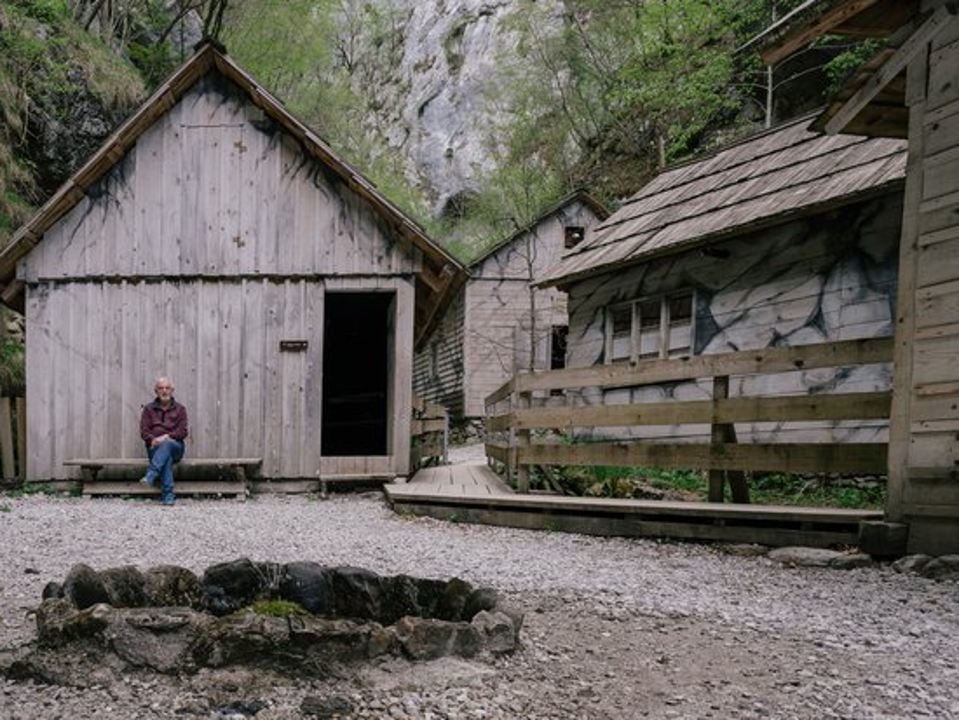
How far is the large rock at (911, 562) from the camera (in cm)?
464.3
